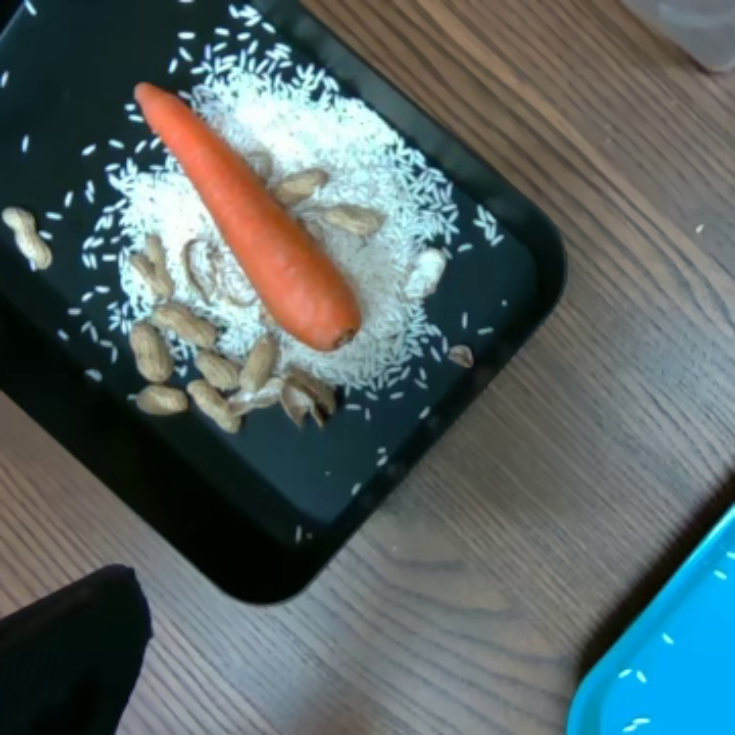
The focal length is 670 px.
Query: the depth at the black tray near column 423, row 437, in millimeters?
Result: From the viewpoint of this photo, the black tray near column 423, row 437 is 275 mm away.
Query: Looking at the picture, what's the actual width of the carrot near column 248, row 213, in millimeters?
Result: From the image, the width of the carrot near column 248, row 213 is estimated at 25 mm.
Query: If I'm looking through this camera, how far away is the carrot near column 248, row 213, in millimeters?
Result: From the lens, the carrot near column 248, row 213 is about 243 mm away.
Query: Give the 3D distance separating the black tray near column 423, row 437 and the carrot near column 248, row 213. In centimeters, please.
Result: Straight-line distance, the black tray near column 423, row 437 to the carrot near column 248, row 213: 11.1 cm.
